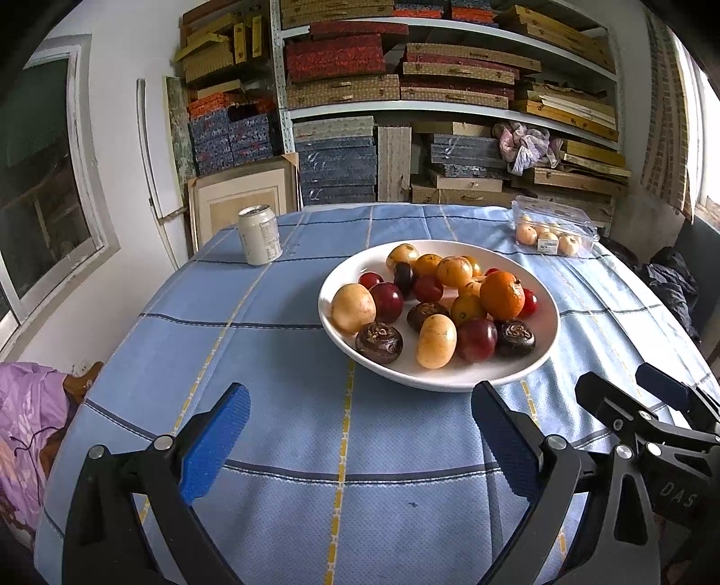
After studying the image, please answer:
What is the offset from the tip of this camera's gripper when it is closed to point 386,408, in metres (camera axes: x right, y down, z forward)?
(0.020, 0.047, 0.082)

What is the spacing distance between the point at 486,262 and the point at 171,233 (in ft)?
4.95

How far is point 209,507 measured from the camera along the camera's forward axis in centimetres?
14.0

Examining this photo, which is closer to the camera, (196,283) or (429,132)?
(196,283)

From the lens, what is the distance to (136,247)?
975 mm

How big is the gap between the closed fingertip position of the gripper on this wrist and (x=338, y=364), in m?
0.13

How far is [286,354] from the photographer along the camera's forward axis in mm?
267

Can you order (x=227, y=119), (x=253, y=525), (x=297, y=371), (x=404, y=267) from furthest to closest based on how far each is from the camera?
(x=227, y=119) > (x=404, y=267) > (x=297, y=371) > (x=253, y=525)

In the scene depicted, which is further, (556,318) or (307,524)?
(556,318)

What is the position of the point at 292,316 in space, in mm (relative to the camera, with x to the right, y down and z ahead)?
(-80, 11, 316)

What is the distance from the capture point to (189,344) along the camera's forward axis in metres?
0.28

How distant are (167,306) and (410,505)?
0.40 m

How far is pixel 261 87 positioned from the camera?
1204mm

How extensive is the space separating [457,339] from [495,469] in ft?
0.37

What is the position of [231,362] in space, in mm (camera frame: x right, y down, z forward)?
(-135, 58, 260)

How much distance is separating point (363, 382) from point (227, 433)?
0.16m

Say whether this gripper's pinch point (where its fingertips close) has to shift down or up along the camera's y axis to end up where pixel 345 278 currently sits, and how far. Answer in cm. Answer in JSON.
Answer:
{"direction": "up", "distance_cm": 6.8}

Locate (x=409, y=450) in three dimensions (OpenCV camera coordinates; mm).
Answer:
(35, 105, 181)

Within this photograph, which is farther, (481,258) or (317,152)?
(317,152)

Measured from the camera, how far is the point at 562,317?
0.28 meters

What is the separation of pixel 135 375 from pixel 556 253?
0.66m

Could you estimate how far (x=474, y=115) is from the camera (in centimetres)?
108.2

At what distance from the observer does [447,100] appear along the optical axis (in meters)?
0.96

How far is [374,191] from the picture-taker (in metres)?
1.30

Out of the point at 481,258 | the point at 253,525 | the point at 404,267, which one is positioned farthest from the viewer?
the point at 481,258

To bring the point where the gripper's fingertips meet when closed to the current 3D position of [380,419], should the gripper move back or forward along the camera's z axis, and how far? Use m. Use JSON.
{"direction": "forward", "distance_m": 0.074}

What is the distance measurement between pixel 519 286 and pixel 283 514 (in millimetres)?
261
